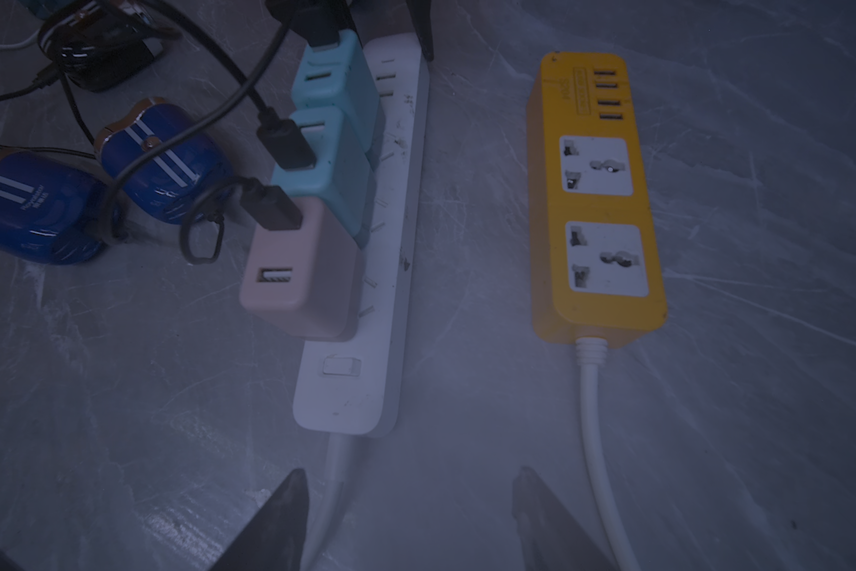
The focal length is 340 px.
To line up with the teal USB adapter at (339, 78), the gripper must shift left.
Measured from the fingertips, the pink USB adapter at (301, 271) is 2.8 in away.
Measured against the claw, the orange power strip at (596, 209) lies right.
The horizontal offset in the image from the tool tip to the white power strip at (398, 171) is 0.3 in left.
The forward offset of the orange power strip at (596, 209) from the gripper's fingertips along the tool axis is 4.0 in.
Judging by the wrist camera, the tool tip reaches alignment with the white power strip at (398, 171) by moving up.
